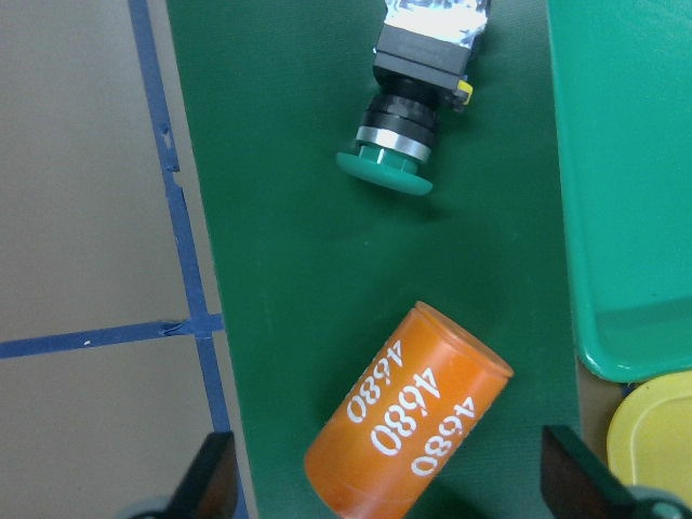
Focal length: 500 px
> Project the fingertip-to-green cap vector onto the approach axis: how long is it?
Around 35 mm to go.
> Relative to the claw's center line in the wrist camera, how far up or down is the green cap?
88 mm up relative to the gripper axis.
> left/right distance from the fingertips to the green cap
3 mm right to line up with the green cap.
